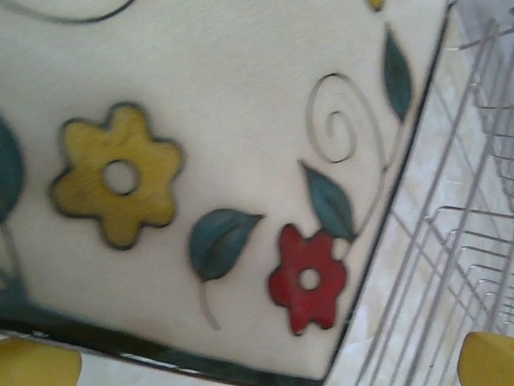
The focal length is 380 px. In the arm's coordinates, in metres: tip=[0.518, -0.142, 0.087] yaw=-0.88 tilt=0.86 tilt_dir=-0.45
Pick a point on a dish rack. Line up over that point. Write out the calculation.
Dish rack: pixel (487, 278)
Going straight down, the gripper lands at: (194, 314)
Error right in the picture ~ 0.421 m
Error up in the picture ~ -0.090 m (as if seen from straight overhead; perspective puts the point's pixel above the landing spot)
Picture right, in the arm's axes = (cos(yaw), sin(yaw)) = (cos(-0.88), sin(-0.88)) = (0.637, -0.771)
Picture up, in the arm's axes = (-sin(yaw), cos(yaw)) = (0.771, 0.637)
Move = error right * picture right + error up * picture up = 0.421 * (0.637, -0.771) + (-0.090) * (0.771, 0.637) = (0.199, -0.382) m
New position = tip + move = (0.518, -0.142) + (0.199, -0.382) = (0.717, -0.524) m
Length of the move = sqrt(0.199**2 + (-0.382)**2) = 0.431 m
Lined up already (within 0.02 m)? 0.431 >= 0.02, so no
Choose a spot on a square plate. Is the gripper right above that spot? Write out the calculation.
Square plate: pixel (240, 233)
Going straight down, the gripper lands at: (194, 314)
Error right in the picture ~ 0.018 m
Error up in the picture ~ 0.022 m
Picture right, in the arm's axes = (cos(yaw), sin(yaw)) = (cos(-0.88), sin(-0.88)) = (0.637, -0.771)
Picture up, in the arm's axes = (-sin(yaw), cos(yaw)) = (0.771, 0.637)
Move = error right * picture right + error up * picture up = 0.018 * (0.637, -0.771) + 0.022 * (0.771, 0.637) = (0.028, 0.000) m
New position = tip + move = (0.518, -0.142) + (0.028, 0.000) = (0.546, -0.142) m
Length of the move = sqrt(0.028**2 + 0.000**2) = 0.028 m
Lined up (within 0.02 m)? 0.028 >= 0.02, so no
